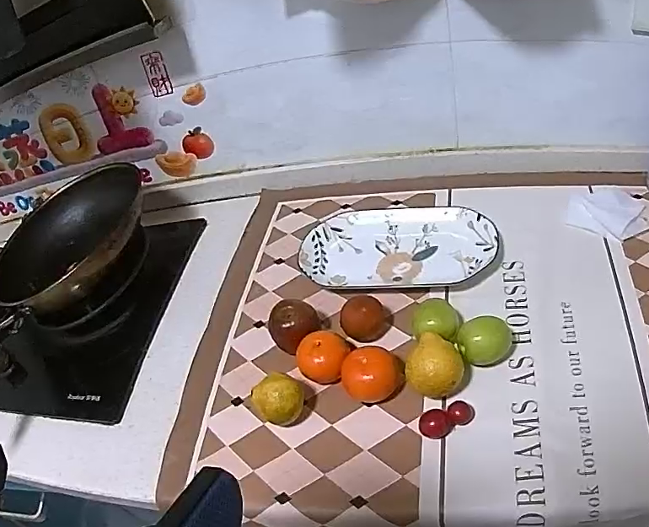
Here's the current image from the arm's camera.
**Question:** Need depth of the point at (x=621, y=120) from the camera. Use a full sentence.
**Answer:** The distance from the camera to the point at (x=621, y=120) is 70.4 centimeters.

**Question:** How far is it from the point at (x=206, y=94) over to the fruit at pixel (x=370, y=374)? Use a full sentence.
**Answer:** Measured in 3D, the distance from the point at (x=206, y=94) to the fruit at pixel (x=370, y=374) is 54.8 centimeters.

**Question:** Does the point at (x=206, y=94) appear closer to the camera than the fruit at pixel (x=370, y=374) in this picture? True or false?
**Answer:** false

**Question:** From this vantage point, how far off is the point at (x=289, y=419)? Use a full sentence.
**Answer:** The distance from the camera to the point at (x=289, y=419) is 55.1 centimeters.

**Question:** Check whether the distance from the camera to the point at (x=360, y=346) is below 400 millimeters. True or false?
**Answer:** false

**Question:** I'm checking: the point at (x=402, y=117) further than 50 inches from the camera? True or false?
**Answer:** false

